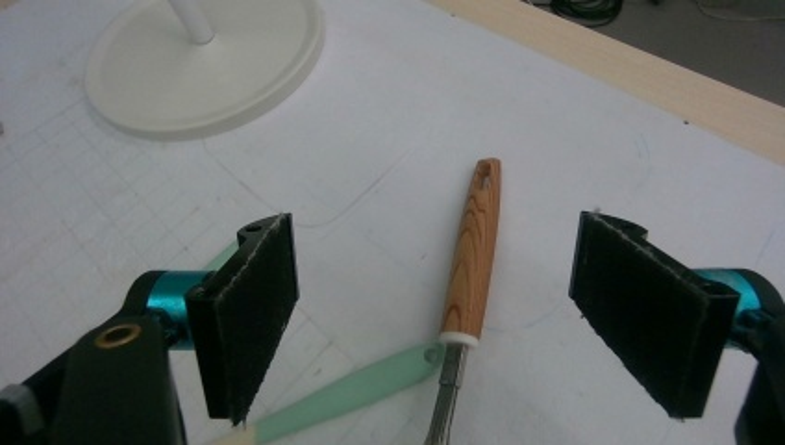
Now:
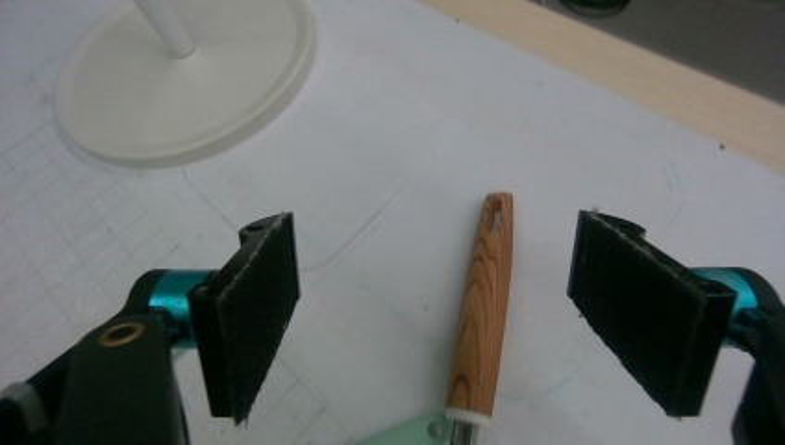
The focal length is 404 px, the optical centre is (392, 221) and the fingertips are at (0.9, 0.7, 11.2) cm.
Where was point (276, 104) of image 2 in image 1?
[289, 85]
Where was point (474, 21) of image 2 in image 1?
[469, 16]
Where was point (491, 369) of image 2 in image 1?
[480, 299]
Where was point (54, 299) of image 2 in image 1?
[87, 253]
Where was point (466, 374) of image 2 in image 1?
[457, 304]
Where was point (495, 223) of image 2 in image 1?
[484, 183]
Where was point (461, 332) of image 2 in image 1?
[454, 271]
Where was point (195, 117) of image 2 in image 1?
[214, 96]
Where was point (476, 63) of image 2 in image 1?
[470, 52]
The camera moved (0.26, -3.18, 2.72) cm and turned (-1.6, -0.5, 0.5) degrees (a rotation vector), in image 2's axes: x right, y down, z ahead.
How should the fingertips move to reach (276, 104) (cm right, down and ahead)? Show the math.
Same point in image 1: (289, 85)
Lens distortion: small
Without the rotation = (289, 85) rotated by (1.6, 0.5, -0.5) degrees = (291, 74)
Parallax in y = 74 - 104 = -30 px
Pixels from centre = 74 - 221 = -147 px
Depth = (focal length * move down - pixels from centre * move ahead) / parallax = (404 * (-3.18) - (-147) * 2.72) / (-30) = (-1284.72 - (-399.84)) / (-30) = -884.88 / (-30) = 29.5 cm
Right of the camera = (x - centre x) * depth / focal length = (276 - 392) * 29.5 / 404 = -8.5 cm
Down from the camera = (y - centre y) * depth / focal length = (104 - 221) * 29.5 / 404 = -8.5 cm
From the fingertips = (right, down, depth) - fingertips = (-8.5, -8.5, 29.5) - (0.9, 0.7, 11.2) = (-9.4, -9.2, 18.3) cm
Would the fingertips close on that exact spot? no
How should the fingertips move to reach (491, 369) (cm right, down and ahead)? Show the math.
Same point in image 1: (480, 299)
Lens distortion: small
Without the rotation = (480, 299) rotated by (1.6, 0.5, -0.5) degrees = (484, 287)
Parallax in y = 287 - 369 = -82 px
Pixels from centre = 287 - 221 = 66 px
Depth = (focal length * move down - pixels from centre * move ahead) / parallax = (404 * (-3.18) - 66 * 2.72) / (-82) = (-1284.72 - 179.52) / (-82) = -1464.24 / (-82) = 17.9 cm
Right of the camera = (x - centre x) * depth / focal length = (491 - 392) * 17.9 / 404 = 4.4 cm
Down from the camera = (y - centre y) * depth / focal length = (369 - 221) * 17.9 / 404 = 6.6 cm
From the fingertips = (right, down, depth) - fingertips = (4.4, 6.6, 17.9) - (0.9, 0.7, 11.2) = (3.5, 5.9, 6.7) cm
Would the fingertips close on that exact spot? no
